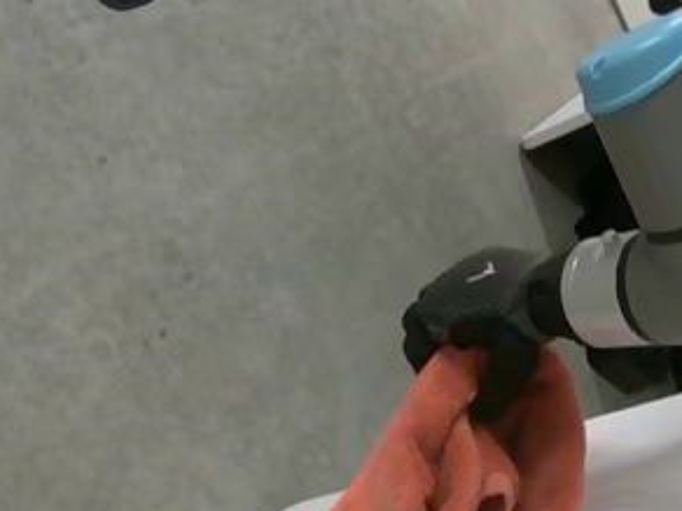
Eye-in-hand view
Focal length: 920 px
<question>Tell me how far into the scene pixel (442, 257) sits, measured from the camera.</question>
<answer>137.1 cm</answer>
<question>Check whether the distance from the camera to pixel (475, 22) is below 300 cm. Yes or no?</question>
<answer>yes</answer>
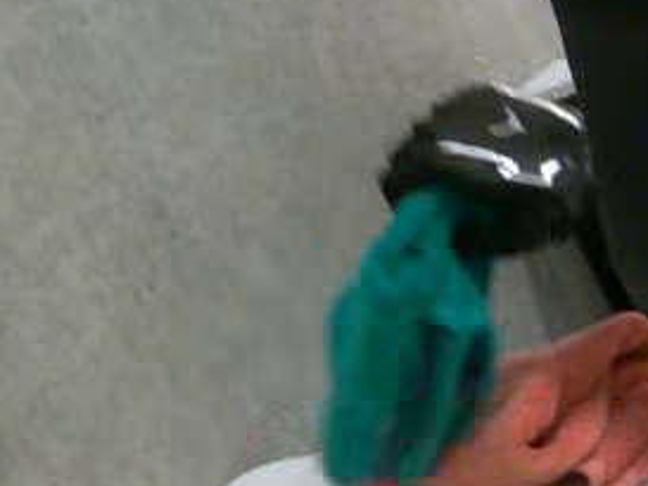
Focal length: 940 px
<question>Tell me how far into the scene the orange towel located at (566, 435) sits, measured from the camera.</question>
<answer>59.8 cm</answer>
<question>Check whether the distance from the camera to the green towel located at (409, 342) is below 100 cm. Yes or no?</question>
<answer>yes</answer>
